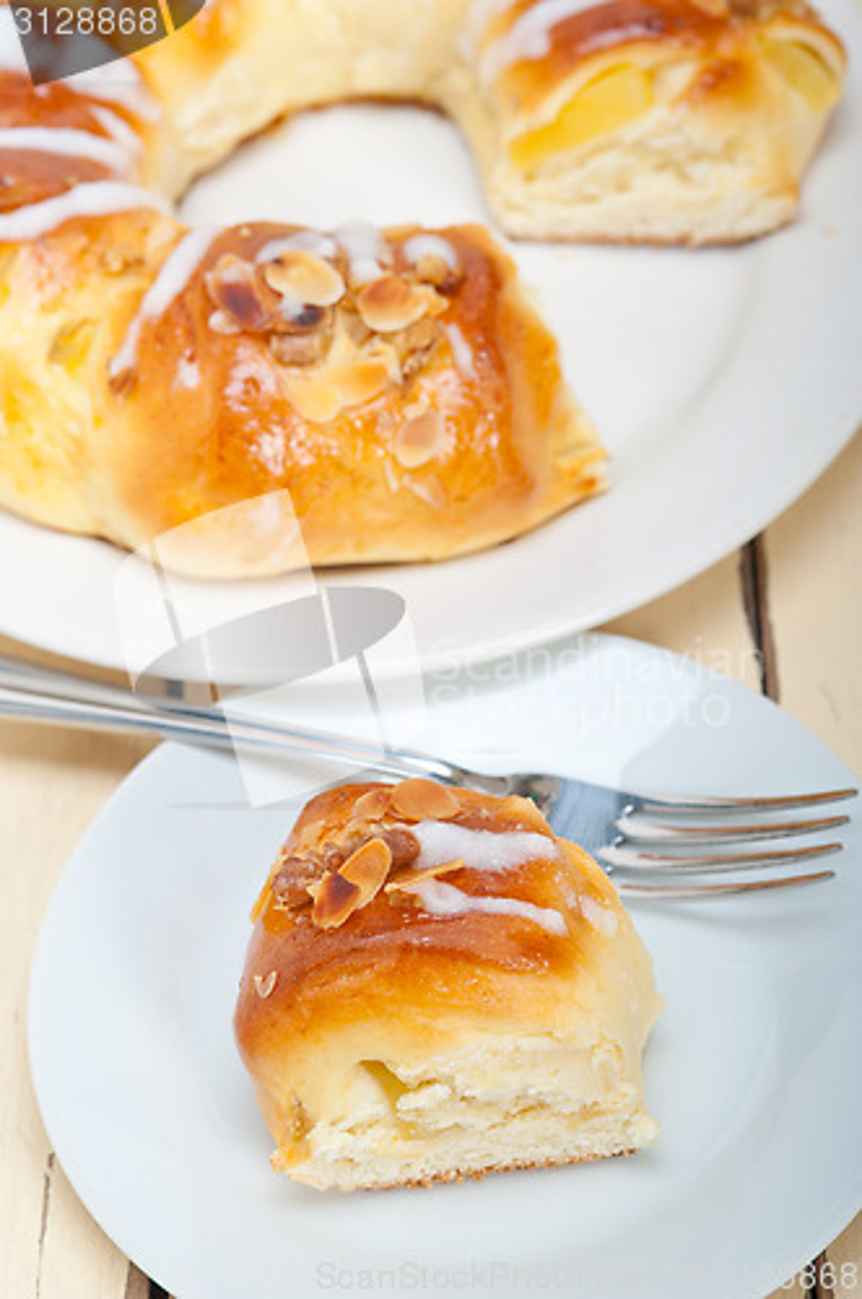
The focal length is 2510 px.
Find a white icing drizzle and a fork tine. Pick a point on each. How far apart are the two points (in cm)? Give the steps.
White icing drizzle: pixel (489, 905), depth ≈ 44.7 cm
Fork tine: pixel (710, 861), depth ≈ 49.1 cm
Offset across the image ≈ 4.4 cm
Depth offset = 49.1 - 44.7 = 4.4 cm
Distance = √(offset across the image² + depth offset²) = √(4.4² + 4.4²) = 6.2 cm
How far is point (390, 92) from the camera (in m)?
0.67
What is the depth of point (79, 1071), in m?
0.46
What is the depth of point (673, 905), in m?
0.49
